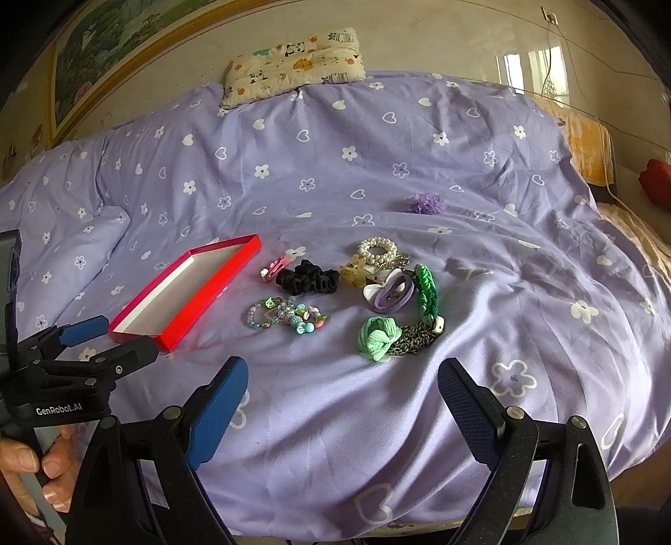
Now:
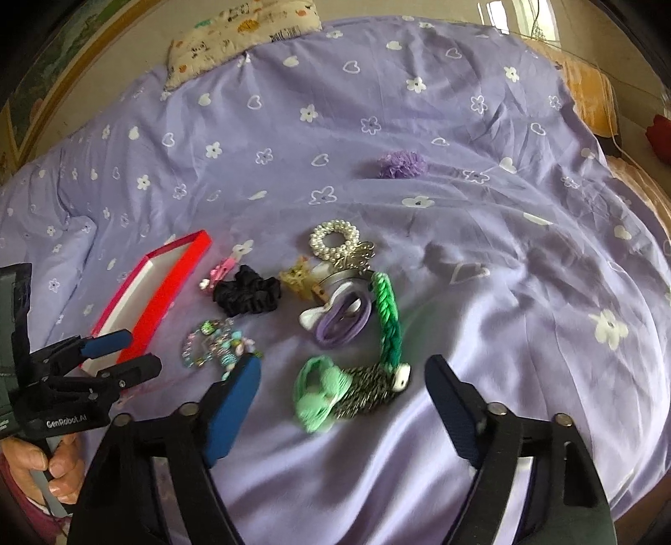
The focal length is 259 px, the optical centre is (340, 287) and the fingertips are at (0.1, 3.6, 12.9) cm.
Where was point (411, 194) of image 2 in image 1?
[434, 225]
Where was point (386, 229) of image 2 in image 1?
[416, 246]
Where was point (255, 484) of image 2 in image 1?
[326, 403]
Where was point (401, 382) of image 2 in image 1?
[439, 327]
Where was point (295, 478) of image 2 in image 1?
[363, 395]
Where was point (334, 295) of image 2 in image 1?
[388, 277]
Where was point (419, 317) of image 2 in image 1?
[445, 297]
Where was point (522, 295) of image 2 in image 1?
[516, 287]
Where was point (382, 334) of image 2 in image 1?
[423, 300]
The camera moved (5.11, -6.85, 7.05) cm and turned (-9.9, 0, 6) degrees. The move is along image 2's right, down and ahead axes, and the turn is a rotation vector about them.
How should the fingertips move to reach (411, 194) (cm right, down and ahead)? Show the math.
Match in image 1: (434, 225)
Lens distortion: small
With the camera's turn undone = (434, 225) rotated by (9.9, 0, -6) degrees = (430, 165)
Shift in y = 165 - 194 = -29 px
Pixels from centre = 165 - 287 = -122 px
Depth = (focal length * move down - pixels from centre * move ahead) / shift = (259 * (-6.85) - (-122) * 7.05) / (-29) = (-1774.15 - (-860.1)) / (-29) = -914.05 / (-29) = 31.5 cm
Right of the camera ~ 9.3 cm
Down from the camera ~ -12.2 cm
Offset = (right, down, depth) - fingertips = (9.3, -12.2, 31.5) - (0.1, 3.6, 12.9) = (9.2, -15.8, 18.6) cm
Between the fingers? no
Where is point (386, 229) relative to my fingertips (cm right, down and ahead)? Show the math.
Match in image 1: (416, 246)
Lens distortion: small
With the camera's turn undone = (416, 246) rotated by (9.9, 0, -6) degrees = (412, 190)
Shift in y = 190 - 229 = -39 px
Pixels from centre = 190 - 287 = -97 px
Depth = (focal length * move down - pixels from centre * move ahead) / shift = (259 * (-6.85) - (-97) * 7.05) / (-39) = (-1774.15 - (-683.85)) / (-39) = -1090.3 / (-39) = 28.0 cm
Right of the camera ~ 5.1 cm
Down from the camera ~ -6.5 cm
Offset = (right, down, depth) - fingertips = (5.1, -6.5, 28.0) - (0.1, 3.6, 12.9) = (5.0, -10.1, 15.1) cm
Between the fingers? no
